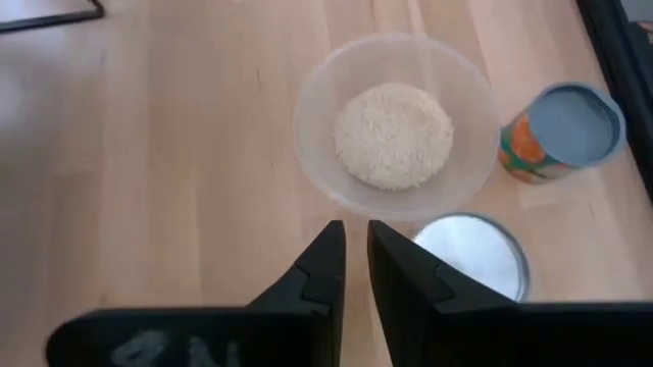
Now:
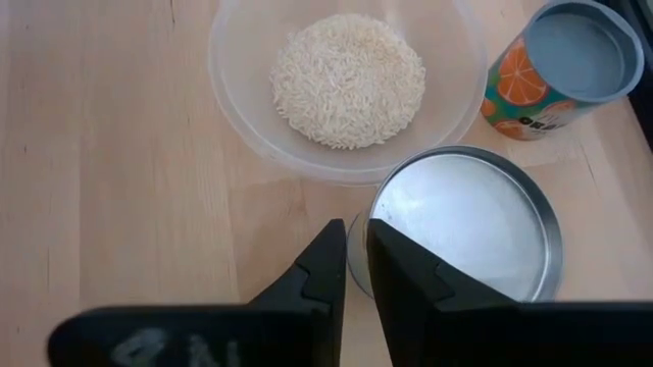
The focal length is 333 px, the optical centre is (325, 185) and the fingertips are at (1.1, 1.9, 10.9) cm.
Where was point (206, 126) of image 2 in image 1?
[285, 169]
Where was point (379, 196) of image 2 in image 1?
[418, 233]
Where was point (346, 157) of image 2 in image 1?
[391, 197]
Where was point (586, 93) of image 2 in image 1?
[576, 159]
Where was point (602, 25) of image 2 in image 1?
[598, 103]
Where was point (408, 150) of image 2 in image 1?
[439, 192]
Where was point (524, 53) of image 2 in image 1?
[528, 126]
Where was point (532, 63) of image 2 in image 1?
[533, 135]
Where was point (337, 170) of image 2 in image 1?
[383, 207]
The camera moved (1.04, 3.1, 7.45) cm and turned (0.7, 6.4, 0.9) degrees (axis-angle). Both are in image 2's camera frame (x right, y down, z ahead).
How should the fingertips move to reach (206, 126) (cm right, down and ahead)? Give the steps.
Match in image 1: (285, 169)
Lens distortion: small
Without the rotation = (285, 169) rotated by (-0.7, -6.4, -0.9) degrees = (246, 174)
Shift in y = 174 − 126 = 48 px
Pixels from centre = 174 − 185 = -11 px
Depth = (focal length × move down − pixels from centre × move ahead) ÷ shift = (333 × 3.1 − (-11) × 7.45) ÷ 48 = (1032.3 − (-81.95)) ÷ 48 = 1114.25 ÷ 48 = 23.2 cm
Right of the camera = (x − centre x) × depth ÷ focal length = (206 − 325) × 23.2 ÷ 333 = -8.3 cm
Down from the camera = (y − centre y) × depth ÷ focal length = (126 − 185) × 23.2 ÷ 333 = -4.1 cm
Offset = (right, down, depth) − fingertips = (-8.3, -4.1, 23.2) − (1.1, 1.9, 10.9) = (-9.4, -6.0, 12.3) cm
Between the fingers? no
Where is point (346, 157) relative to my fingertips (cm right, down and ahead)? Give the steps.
Match in image 1: (391, 197)
Lens distortion: small
Without the rotation = (391, 197) rotated by (-0.7, -6.4, -0.9) degrees = (353, 200)
Shift in y = 200 − 157 = 43 px
Pixels from centre = 200 − 185 = 15 px
Depth = (focal length × move down − pixels from centre × move ahead) ÷ shift = (333 × 3.1 − 15 × 7.45) ÷ 43 = (1032.3 − 111.75) ÷ 43 = 920.55 ÷ 43 = 21.4 cm
Right of the camera = (x − centre x) × depth ÷ focal length = (346 − 325) × 21.4 ÷ 333 = 1.3 cm
Down from the camera = (y − centre y) × depth ÷ focal length = (157 − 185) × 21.4 ÷ 333 = -1.8 cm
Offset = (right, down, depth) − fingertips = (1.3, -1.8, 21.4) − (1.1, 1.9, 10.9) = (0.2, -3.7, 10.5) cm
Between the fingers? no
